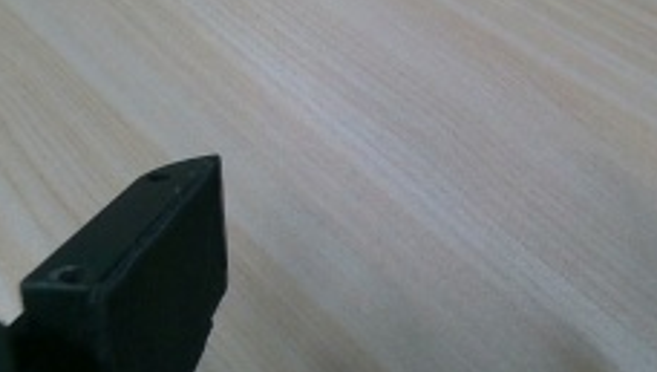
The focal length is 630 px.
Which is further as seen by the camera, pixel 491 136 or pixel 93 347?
pixel 491 136

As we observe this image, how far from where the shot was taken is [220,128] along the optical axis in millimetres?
152

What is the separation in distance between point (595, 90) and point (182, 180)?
10.7cm

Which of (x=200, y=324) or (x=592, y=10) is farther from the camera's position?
(x=592, y=10)

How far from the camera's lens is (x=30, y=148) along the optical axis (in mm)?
154

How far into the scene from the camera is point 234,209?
0.14 metres

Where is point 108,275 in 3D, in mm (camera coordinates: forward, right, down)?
(67, -22, 9)

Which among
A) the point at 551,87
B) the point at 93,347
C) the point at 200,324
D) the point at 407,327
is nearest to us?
the point at 93,347

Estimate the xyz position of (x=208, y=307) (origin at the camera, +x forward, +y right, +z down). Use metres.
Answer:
(0.092, -0.017, 0.017)

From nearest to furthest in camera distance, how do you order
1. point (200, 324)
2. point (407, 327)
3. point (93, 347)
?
point (93, 347), point (200, 324), point (407, 327)

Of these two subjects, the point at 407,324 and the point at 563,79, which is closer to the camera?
the point at 407,324

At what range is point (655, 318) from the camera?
12.1cm

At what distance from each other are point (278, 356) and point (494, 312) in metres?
0.04

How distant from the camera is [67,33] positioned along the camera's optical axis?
0.17 m

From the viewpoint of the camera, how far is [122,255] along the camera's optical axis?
71 millimetres

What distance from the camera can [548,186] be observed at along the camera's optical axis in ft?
0.45

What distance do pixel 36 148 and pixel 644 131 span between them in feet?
0.47

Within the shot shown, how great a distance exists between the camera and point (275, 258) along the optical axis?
0.444 ft

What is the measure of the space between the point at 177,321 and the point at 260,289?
5.1cm

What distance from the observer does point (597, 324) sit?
122mm

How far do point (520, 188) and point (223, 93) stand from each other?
0.07 m

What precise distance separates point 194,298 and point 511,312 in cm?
6.7

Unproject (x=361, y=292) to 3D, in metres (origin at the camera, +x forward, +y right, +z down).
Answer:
(0.130, 0.007, 0.022)
